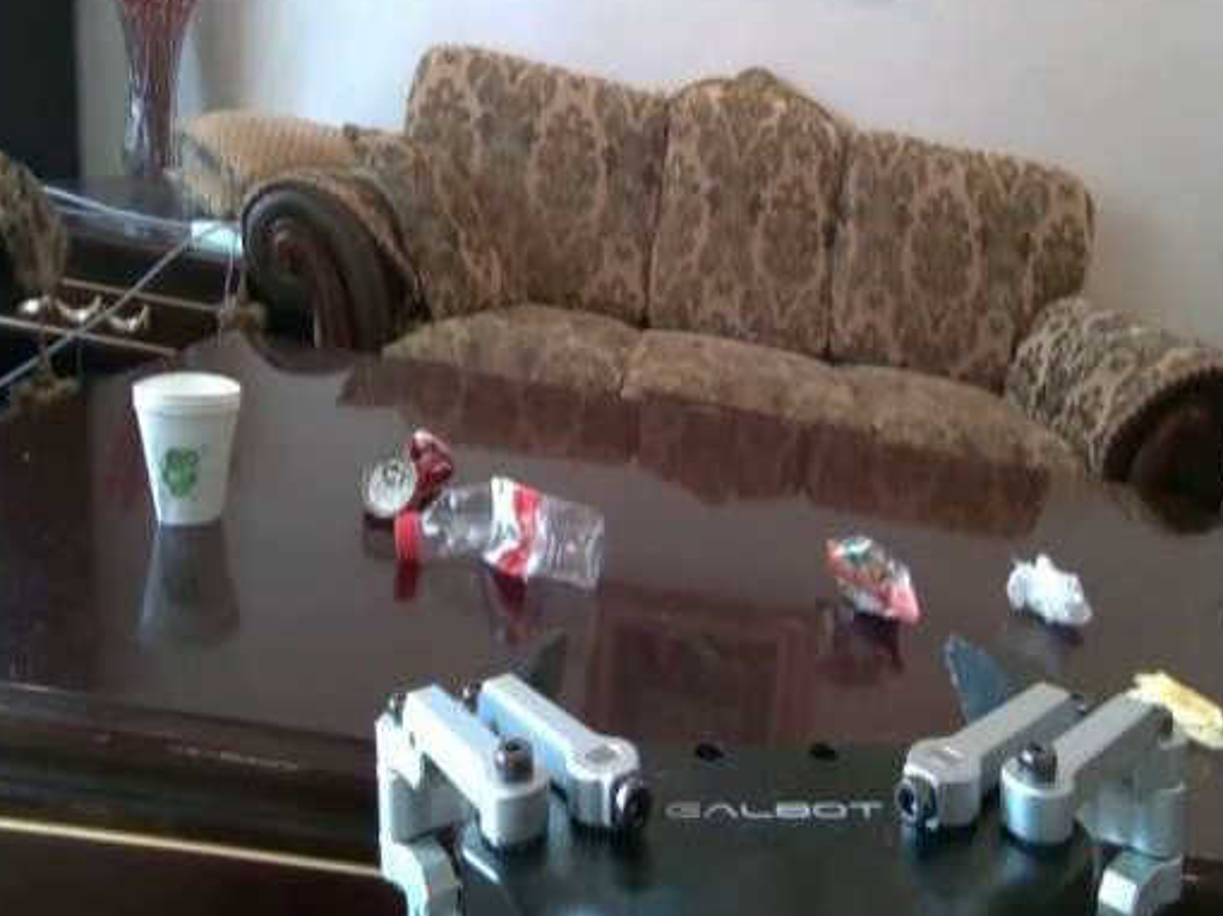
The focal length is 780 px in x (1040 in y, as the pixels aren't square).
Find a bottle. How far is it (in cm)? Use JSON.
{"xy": [526, 531], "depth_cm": 72.1}
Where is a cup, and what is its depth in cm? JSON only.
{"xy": [185, 411], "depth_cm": 68.7}
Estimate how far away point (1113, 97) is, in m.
2.52
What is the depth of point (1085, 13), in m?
2.48
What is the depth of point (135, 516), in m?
0.71
